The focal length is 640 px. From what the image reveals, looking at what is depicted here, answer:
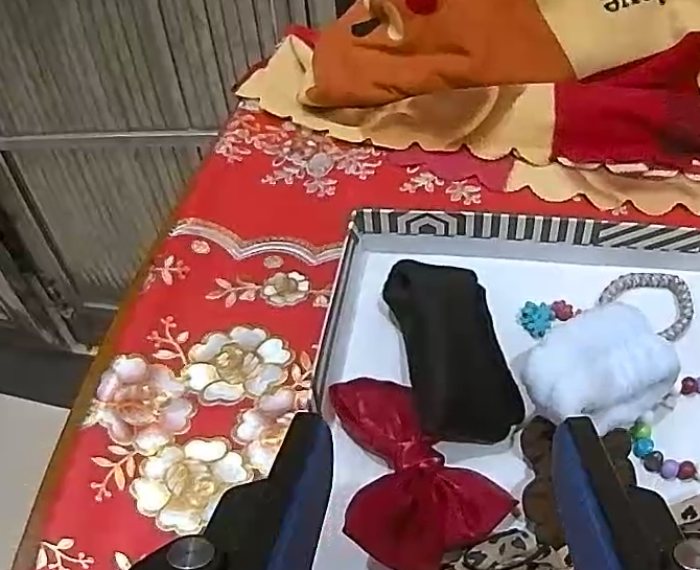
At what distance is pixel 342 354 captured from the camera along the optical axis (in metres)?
0.356

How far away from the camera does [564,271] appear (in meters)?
0.382

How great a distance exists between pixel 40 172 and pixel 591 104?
3.137ft

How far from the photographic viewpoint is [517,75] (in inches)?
18.83

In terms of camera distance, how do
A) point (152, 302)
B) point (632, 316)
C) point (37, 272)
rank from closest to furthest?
point (632, 316)
point (152, 302)
point (37, 272)

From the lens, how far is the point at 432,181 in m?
0.456

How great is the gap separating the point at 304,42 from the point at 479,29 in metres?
0.164

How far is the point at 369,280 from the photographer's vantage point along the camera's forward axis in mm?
393

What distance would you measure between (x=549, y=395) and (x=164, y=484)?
7.93 inches

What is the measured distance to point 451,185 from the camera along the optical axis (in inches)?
17.79

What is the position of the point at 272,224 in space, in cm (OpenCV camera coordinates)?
(-5.4, -4.2, 44.4)

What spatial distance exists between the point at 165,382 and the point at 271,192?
0.553ft

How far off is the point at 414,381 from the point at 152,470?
14.9 centimetres

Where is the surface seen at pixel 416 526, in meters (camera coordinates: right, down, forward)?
(0.027, 0.104, 0.264)

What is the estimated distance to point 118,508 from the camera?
1.016 feet

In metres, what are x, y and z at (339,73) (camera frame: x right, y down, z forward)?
(-0.012, -0.173, 0.511)

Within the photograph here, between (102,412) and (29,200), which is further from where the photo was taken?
(29,200)

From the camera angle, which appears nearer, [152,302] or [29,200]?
[152,302]

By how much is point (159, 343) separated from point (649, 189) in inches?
13.71

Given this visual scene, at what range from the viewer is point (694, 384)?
312 millimetres

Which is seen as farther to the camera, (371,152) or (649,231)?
(371,152)

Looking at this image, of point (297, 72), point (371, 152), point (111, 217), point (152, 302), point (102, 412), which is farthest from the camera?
point (111, 217)

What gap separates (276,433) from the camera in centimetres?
33.4
